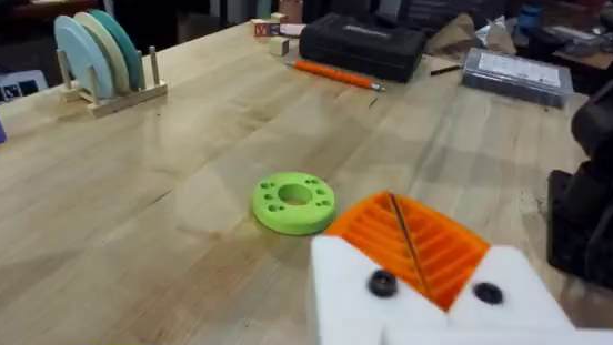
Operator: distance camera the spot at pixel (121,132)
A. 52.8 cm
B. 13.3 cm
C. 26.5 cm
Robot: A
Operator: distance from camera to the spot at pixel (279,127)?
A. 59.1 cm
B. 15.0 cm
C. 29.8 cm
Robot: A
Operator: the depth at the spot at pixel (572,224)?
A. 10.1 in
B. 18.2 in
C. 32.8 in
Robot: B
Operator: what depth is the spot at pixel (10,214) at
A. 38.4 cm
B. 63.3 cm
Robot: A
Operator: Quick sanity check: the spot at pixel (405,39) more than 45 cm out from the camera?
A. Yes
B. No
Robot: A
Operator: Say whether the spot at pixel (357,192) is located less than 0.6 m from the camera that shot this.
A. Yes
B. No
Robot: A
